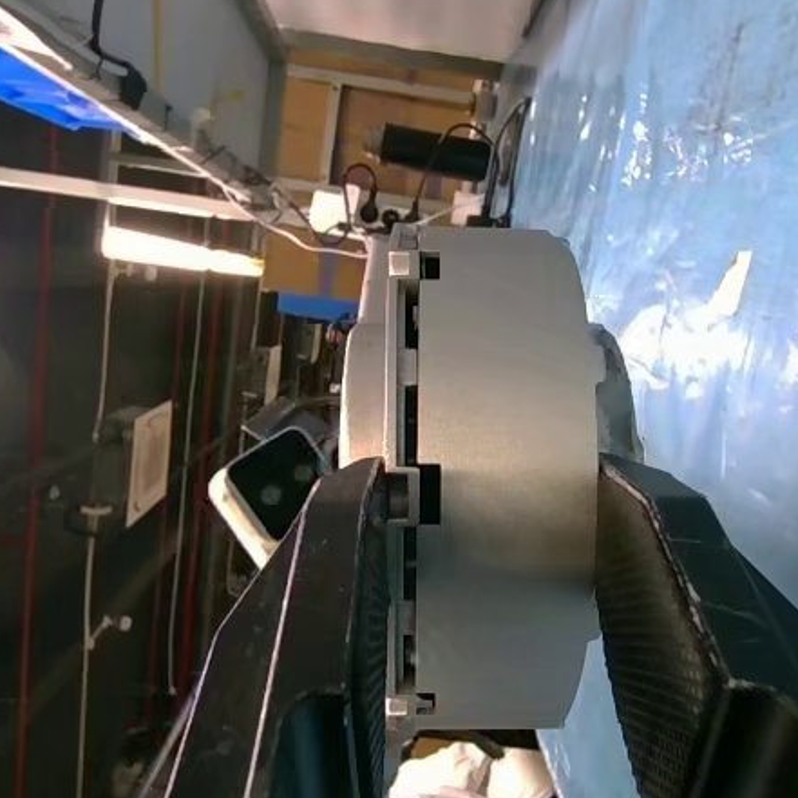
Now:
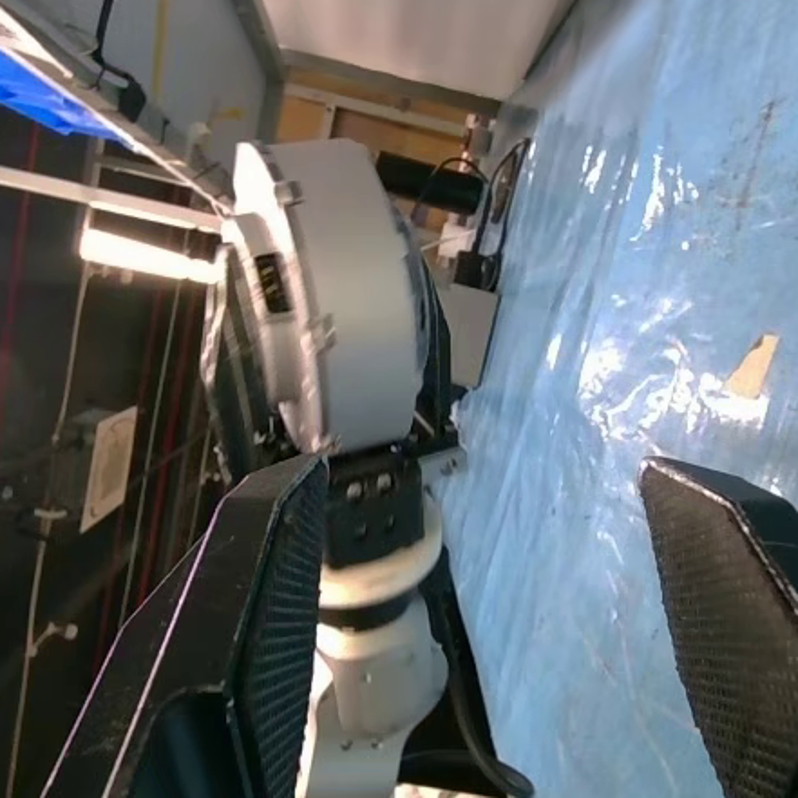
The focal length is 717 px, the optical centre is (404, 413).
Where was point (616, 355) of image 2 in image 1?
[613, 295]
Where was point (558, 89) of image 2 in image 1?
[553, 44]
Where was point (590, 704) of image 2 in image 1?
hidden
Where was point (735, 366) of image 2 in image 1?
[716, 286]
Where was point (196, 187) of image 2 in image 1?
[207, 174]
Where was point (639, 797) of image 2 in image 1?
hidden
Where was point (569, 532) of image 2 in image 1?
hidden
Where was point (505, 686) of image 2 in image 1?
hidden
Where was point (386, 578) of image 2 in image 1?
hidden
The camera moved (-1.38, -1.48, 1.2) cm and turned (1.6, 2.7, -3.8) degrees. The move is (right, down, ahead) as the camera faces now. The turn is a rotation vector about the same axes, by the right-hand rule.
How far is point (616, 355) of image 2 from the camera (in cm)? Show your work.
Same point in image 1: (613, 295)
Lens distortion: small
Corrected for the turn = (613, 295) rotated by (-1.6, -2.7, 3.8) degrees = (583, 330)
Disparity in x = 583 − 616 = -33 px
Pixels from centre = 583 − 404 = 179 px
Depth = (focal length × move right − pixels from centre × move ahead) ÷ disparity = (717 × (-1.38) − 179 × 1.2) ÷ (-33) = (-989.46 − 214.8) ÷ (-33) = -1204.26 ÷ (-33) = 36.5 cm
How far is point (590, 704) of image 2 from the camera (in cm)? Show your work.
Same point in image 1: hidden, so can't triangulate
Estimated depth ≈ 30.1 cm
